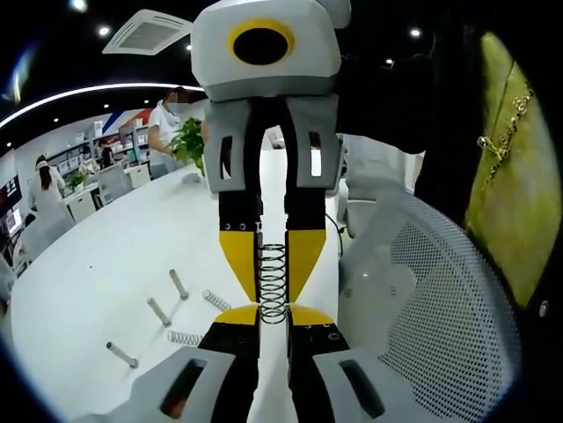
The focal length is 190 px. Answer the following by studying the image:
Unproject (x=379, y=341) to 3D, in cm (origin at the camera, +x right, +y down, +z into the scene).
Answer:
(12.6, 14.9, 16.5)

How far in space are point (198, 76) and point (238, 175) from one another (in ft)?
0.20

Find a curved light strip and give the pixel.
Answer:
(80,91)

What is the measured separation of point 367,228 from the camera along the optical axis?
0.28 meters

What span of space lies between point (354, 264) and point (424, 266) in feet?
0.44

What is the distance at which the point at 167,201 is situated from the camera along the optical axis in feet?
2.26

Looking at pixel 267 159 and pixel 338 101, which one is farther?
pixel 267 159

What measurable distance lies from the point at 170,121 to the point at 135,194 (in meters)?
0.71

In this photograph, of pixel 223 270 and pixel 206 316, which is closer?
pixel 206 316

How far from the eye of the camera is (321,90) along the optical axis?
88 mm

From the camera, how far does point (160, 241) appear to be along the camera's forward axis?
417 millimetres

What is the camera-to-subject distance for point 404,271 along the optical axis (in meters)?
0.19

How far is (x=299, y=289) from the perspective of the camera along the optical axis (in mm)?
103

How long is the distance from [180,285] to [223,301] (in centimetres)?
7.3

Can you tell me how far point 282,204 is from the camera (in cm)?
58.5

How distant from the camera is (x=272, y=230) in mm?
446

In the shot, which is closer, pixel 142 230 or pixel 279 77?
pixel 279 77

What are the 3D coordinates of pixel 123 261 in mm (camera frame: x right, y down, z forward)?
(-382, 105, 339)
